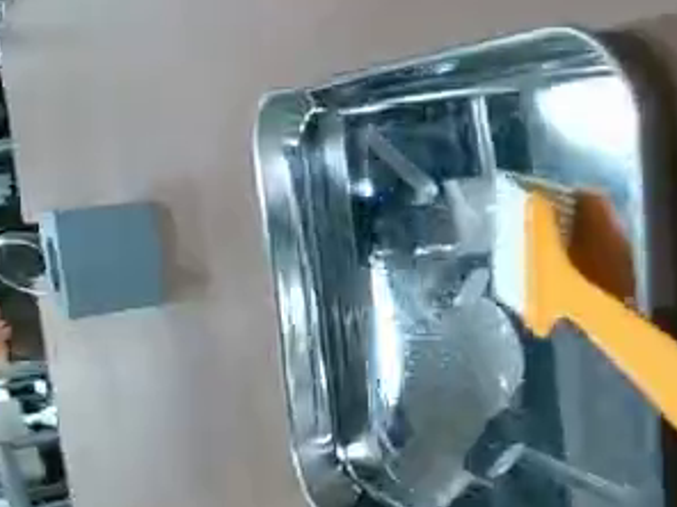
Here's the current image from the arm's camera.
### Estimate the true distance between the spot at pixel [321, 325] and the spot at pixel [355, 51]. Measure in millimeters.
140

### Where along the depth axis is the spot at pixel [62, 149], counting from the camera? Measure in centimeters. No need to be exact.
122

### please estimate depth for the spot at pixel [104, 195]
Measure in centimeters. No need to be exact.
99

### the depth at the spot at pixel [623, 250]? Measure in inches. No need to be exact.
9

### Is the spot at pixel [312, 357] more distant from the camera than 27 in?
no

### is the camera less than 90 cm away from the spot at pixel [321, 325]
yes

